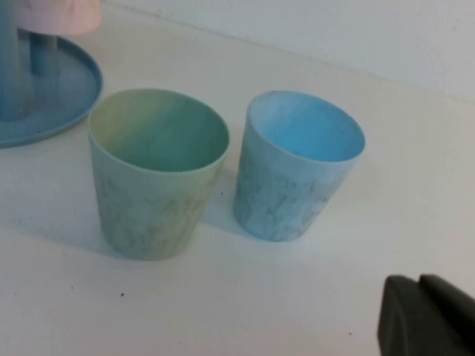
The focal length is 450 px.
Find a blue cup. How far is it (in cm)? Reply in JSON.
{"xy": [300, 174], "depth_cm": 26.6}
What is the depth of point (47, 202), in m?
0.304
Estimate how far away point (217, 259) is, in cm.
30.2
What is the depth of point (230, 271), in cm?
29.8
